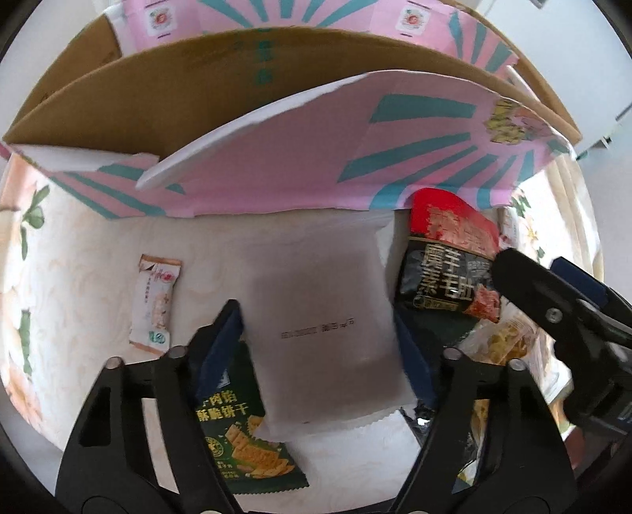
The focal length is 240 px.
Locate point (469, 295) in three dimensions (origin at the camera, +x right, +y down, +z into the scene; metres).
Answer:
(0.084, 0.030, 0.113)

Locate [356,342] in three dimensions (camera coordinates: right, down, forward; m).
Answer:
(0.016, 0.042, 0.093)

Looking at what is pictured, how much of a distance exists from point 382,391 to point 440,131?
10.9cm

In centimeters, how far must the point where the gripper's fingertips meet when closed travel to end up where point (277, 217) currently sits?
5.3

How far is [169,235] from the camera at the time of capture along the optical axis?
12.5 cm

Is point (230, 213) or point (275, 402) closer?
point (275, 402)

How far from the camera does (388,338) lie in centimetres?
9.3

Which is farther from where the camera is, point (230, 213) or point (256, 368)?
point (230, 213)

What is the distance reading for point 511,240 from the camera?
0.492 feet

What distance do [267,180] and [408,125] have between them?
0.208ft

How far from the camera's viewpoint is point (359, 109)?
6.5 cm

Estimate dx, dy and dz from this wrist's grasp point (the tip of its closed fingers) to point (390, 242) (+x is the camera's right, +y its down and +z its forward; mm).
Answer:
(44, -33, 10)

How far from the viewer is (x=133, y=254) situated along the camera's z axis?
0.389ft

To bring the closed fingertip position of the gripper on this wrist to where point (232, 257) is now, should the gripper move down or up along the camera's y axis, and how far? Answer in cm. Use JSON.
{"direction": "up", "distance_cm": 2.5}

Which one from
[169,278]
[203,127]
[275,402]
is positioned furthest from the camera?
[169,278]

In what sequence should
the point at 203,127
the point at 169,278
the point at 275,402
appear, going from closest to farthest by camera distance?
the point at 203,127
the point at 275,402
the point at 169,278

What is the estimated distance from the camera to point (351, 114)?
67 millimetres

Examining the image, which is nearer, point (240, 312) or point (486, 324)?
point (240, 312)

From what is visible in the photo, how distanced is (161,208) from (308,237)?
3.40 inches

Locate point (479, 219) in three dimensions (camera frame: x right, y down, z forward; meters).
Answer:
(0.105, -0.014, 0.131)

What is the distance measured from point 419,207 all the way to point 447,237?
0.077 feet

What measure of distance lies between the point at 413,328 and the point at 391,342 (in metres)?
0.012

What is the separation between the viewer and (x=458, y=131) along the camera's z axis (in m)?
0.079

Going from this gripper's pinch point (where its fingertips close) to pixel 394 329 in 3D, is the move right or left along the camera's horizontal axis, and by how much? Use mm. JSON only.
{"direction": "right", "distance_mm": 33}

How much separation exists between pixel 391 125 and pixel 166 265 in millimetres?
132

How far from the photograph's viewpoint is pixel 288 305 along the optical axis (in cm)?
9.9

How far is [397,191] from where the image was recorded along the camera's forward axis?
0.132 metres
